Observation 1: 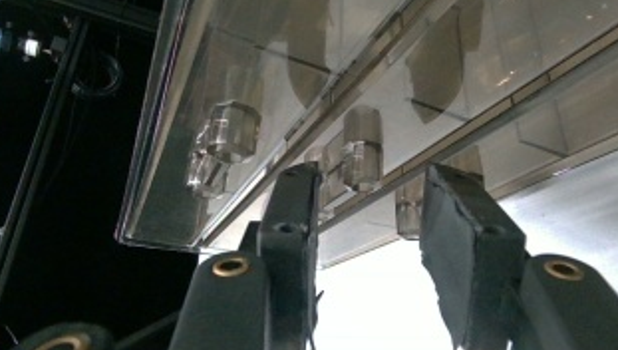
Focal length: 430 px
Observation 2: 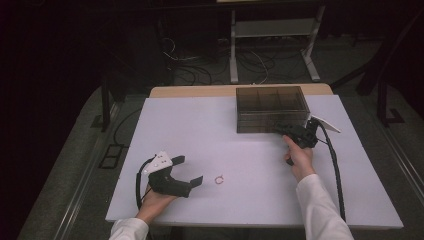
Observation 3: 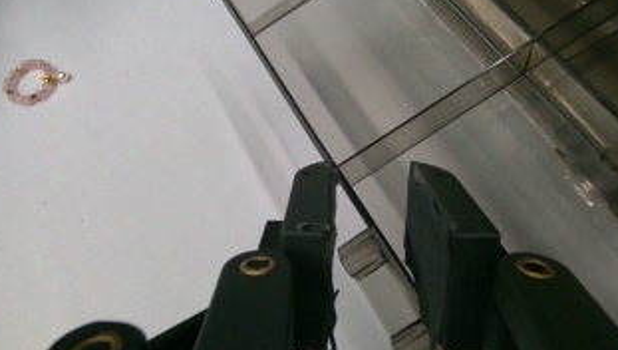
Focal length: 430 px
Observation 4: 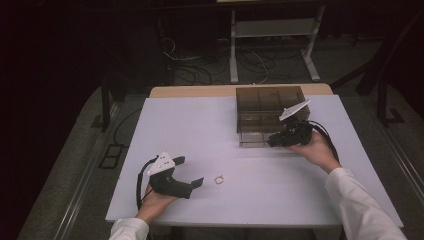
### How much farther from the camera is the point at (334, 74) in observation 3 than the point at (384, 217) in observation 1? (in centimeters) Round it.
4 cm

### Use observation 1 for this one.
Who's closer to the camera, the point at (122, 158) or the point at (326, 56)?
The point at (326, 56)

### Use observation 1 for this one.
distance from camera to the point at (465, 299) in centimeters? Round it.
7 cm

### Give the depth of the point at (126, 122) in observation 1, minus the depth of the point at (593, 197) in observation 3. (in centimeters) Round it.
113 cm

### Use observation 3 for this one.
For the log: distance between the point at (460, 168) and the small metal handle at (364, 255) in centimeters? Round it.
8 cm

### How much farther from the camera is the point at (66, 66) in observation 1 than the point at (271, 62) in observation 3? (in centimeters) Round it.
102 cm

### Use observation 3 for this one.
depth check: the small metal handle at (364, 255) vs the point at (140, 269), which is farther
The point at (140, 269)

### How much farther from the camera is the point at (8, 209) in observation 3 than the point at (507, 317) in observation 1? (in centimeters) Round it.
13 cm

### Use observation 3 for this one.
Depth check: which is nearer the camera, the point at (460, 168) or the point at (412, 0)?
The point at (460, 168)

